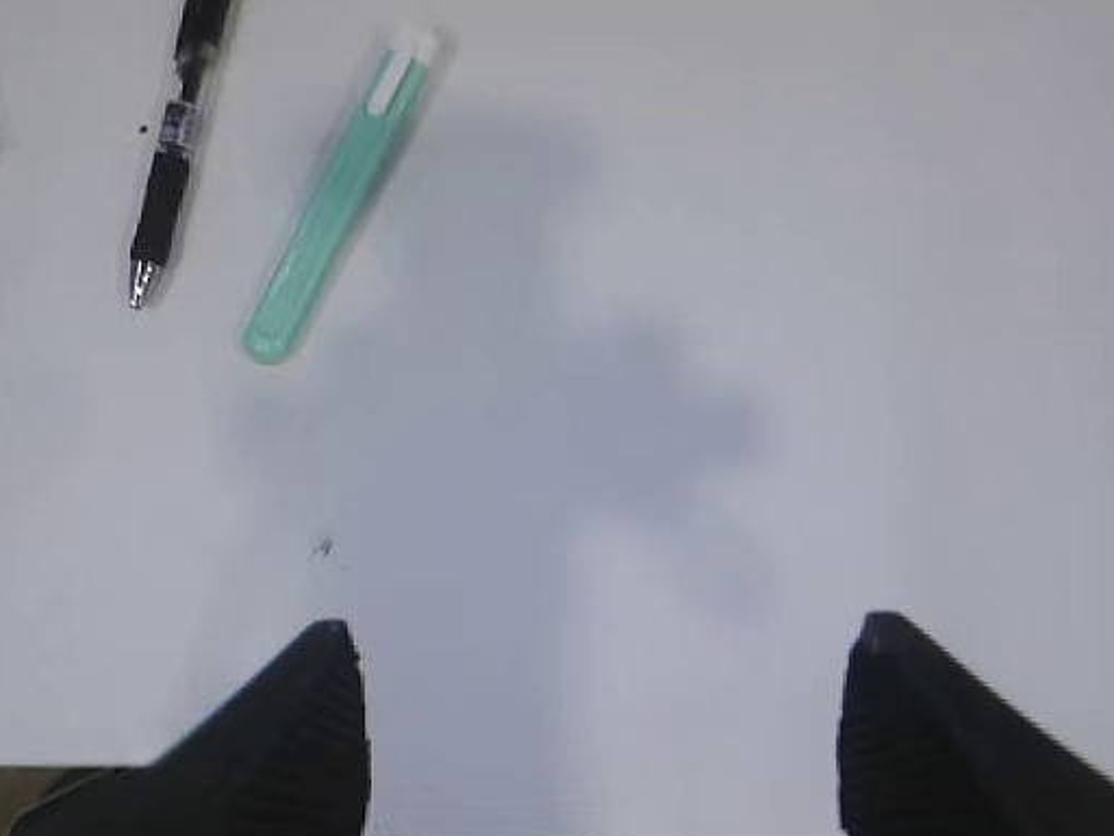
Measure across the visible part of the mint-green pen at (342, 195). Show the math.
Physical size ≈ 12.5 cm
Opposite edges: (259, 362), (424, 32)
Apparent size = sqrt((424 - 259)^2 + (362 - 32)^2) = 369 px
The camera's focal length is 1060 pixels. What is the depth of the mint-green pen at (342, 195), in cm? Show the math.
Distance from the camera = focal length * physical size / apparent size = 1060 * 12.5 / 369 = 35.9 cm
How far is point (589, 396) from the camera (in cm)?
35.4
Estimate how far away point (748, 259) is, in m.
0.358
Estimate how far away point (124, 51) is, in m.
0.378
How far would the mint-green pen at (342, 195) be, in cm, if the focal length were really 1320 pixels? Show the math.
Distance from the camera = focal length * physical size / apparent size = 1320 * 12.5 / 369 = 44.7 cm
